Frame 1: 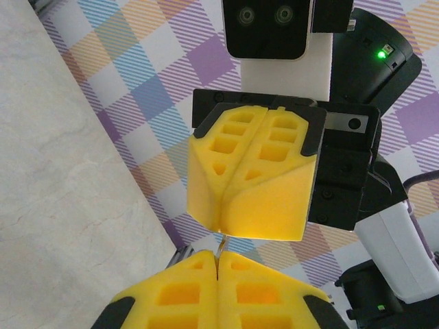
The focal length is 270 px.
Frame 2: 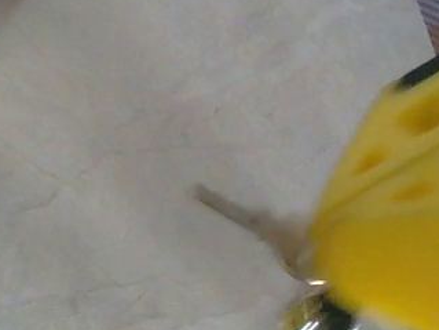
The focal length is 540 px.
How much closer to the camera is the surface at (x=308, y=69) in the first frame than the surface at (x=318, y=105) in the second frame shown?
0.318 m

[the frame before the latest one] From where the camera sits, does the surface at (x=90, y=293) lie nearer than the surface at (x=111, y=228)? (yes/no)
yes

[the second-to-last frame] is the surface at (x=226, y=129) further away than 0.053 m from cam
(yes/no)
yes

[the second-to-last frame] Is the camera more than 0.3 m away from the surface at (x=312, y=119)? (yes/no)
no

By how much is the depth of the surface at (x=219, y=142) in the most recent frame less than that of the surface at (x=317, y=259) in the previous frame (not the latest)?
0.324 m

